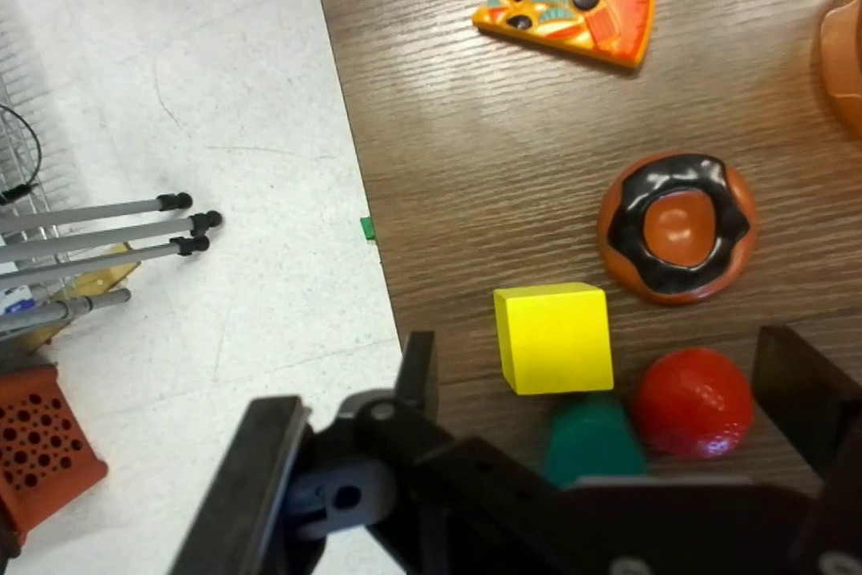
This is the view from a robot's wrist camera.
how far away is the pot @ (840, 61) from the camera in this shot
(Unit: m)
0.190 m
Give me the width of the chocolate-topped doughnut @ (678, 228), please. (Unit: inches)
2.3 in
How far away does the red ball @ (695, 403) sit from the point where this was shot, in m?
0.217 m
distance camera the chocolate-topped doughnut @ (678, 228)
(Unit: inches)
8.6 in
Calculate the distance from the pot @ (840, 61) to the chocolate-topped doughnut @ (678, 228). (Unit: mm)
73 mm
